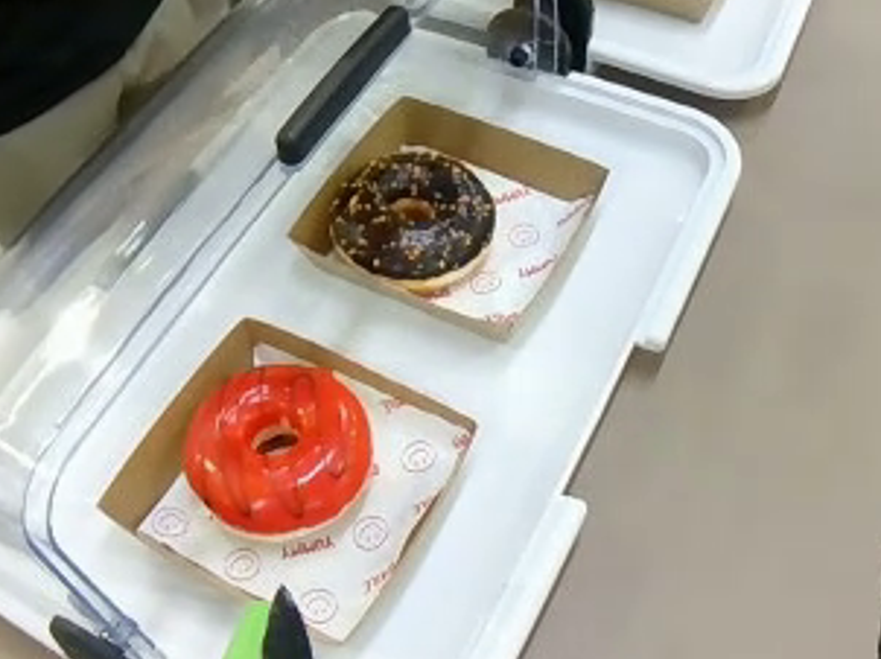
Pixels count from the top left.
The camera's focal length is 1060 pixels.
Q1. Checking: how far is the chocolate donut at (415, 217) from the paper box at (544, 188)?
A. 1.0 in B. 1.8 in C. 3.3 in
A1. C.

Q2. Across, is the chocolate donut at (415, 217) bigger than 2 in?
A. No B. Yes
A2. B.

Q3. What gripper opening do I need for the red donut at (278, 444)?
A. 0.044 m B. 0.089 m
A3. B.

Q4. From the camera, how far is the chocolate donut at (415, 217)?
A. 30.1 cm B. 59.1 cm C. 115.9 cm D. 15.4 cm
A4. B.

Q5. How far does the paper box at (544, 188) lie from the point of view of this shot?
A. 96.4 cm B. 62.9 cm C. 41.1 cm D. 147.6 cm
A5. B.

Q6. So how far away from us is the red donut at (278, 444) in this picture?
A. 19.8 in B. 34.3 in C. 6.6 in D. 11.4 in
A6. A.

